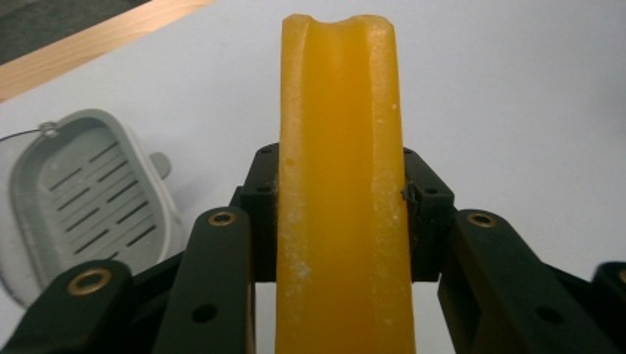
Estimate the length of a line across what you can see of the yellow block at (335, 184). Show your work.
Real size ≈ 3.1 cm
Edge pixels: (279, 184), (403, 184)
Apparent size = 403 - 279 = 124 px
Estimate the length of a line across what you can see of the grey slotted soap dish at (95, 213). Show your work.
Real size ≈ 9.4 cm
Edge pixels: (13, 209), (161, 182)
Apparent size = √((161 - 13)² + (209 - 182)²) = 150 px
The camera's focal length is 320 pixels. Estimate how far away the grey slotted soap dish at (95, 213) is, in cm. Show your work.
Distance = focal length × real size / apparent size = 320 × 9.4 / 150 = 20.1 cm
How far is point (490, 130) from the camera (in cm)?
28.1
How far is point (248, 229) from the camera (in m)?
0.073
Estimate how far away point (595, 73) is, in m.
0.316
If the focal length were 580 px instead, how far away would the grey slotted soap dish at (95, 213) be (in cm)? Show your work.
Distance = focal length × real size / apparent size = 580 × 9.4 / 150 = 36.3 cm
